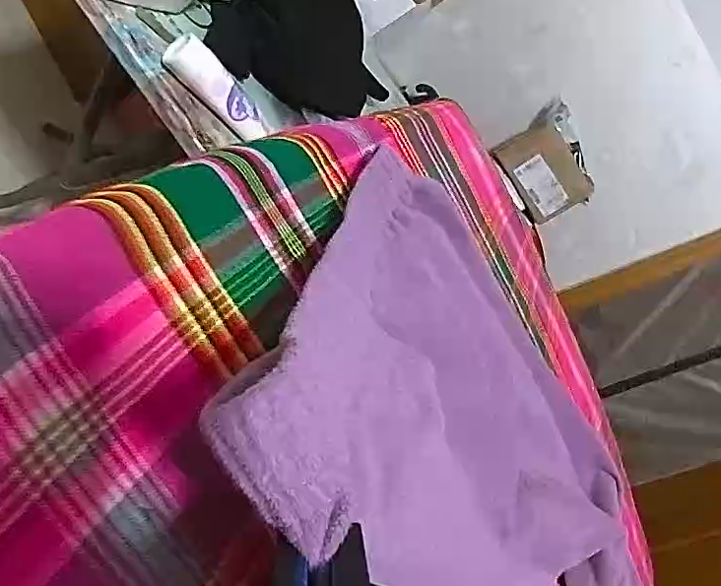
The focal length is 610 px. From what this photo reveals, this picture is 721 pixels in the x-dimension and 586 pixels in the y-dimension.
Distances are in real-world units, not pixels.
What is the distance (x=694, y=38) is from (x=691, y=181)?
1.159ft

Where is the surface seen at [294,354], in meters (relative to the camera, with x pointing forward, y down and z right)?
(0.186, 0.019, -0.021)

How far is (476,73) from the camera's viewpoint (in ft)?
4.593

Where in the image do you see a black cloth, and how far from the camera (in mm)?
[296, 34], 561 mm

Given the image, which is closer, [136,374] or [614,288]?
[136,374]

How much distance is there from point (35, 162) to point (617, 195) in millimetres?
1280

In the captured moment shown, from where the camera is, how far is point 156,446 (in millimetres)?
155

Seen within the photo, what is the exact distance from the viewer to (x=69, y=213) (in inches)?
6.45

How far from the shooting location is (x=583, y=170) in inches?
54.22

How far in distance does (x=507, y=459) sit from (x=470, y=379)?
5.5 centimetres

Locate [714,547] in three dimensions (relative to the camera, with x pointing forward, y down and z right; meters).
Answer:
(1.367, 0.661, 1.006)

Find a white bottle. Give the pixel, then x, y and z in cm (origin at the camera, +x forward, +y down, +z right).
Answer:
[208, 75], at (44.2, -17.3, -11.5)

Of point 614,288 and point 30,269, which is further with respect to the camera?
point 614,288

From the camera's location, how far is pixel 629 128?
1.324 metres

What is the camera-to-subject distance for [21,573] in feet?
0.350

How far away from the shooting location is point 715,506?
5.026 ft

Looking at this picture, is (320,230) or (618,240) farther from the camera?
(618,240)

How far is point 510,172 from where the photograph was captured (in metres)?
1.318

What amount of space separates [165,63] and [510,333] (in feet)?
1.078
